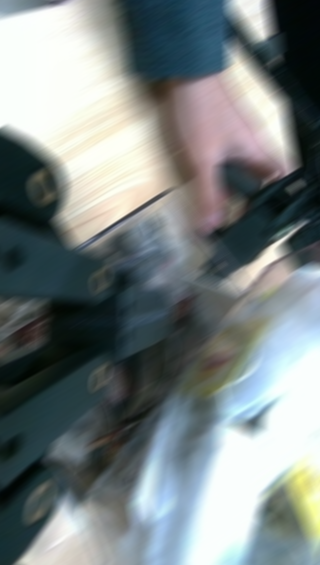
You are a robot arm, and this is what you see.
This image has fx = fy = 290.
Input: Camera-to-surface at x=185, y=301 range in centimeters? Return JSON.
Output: {"estimate_cm": 17.2}
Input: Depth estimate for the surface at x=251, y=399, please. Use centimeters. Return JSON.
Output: {"estimate_cm": 7.7}
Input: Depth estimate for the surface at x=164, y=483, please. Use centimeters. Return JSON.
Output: {"estimate_cm": 7.1}
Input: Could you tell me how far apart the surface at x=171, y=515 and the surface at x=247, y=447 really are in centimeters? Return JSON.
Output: {"estimate_cm": 2.3}
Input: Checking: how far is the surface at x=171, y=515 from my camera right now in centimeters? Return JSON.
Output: {"estimate_cm": 6.6}
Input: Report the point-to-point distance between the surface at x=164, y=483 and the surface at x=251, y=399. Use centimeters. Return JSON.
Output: {"estimate_cm": 3.0}
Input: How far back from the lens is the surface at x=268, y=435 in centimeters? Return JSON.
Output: {"estimate_cm": 7.3}
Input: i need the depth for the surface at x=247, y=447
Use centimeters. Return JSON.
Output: {"estimate_cm": 7.0}
